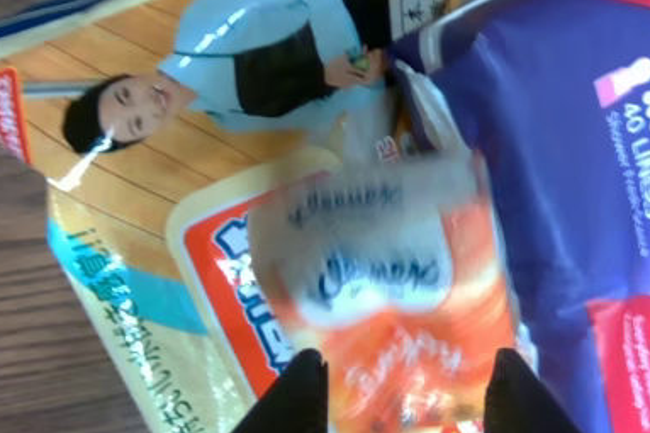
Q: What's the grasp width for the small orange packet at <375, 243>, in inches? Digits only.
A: 2.0
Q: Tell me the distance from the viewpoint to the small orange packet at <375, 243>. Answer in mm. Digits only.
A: 119
